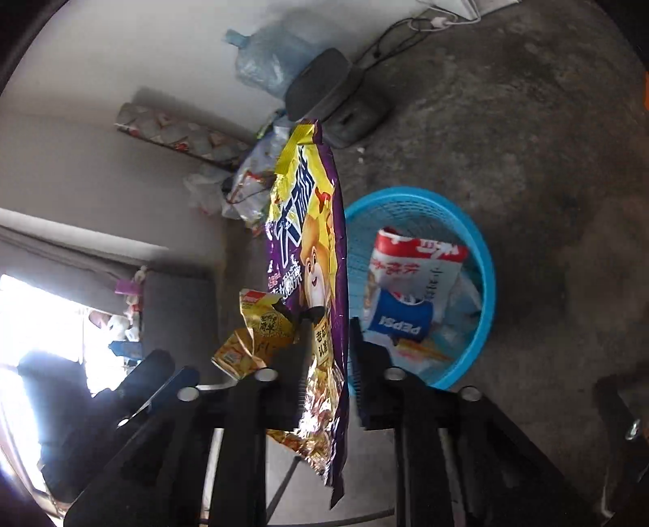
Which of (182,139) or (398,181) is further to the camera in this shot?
(182,139)

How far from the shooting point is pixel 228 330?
1089 millimetres

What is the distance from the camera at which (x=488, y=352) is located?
0.37m

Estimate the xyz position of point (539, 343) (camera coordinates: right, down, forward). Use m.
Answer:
(0.357, 0.134, 0.302)

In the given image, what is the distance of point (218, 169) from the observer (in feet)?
3.87

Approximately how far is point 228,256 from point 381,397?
4.189ft

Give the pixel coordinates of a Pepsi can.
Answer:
[401,320]

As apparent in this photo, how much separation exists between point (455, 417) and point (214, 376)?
128.2 centimetres

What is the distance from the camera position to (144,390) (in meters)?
0.11

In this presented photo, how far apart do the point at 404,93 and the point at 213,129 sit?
0.99 m

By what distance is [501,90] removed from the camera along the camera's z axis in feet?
1.25

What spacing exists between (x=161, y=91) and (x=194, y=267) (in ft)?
3.19

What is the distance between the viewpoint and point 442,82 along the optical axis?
0.50 m

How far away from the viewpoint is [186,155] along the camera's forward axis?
106.3cm

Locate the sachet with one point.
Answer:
(259, 320)

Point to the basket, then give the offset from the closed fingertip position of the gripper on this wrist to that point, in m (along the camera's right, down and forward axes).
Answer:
[482,251], offset (0.173, -0.053, 0.122)

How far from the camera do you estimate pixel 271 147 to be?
924 mm

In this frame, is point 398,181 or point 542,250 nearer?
point 542,250

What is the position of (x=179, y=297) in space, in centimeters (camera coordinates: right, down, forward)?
(-78.7, 16.2, 111.4)

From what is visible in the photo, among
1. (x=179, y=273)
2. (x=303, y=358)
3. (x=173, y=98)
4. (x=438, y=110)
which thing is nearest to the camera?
(x=303, y=358)
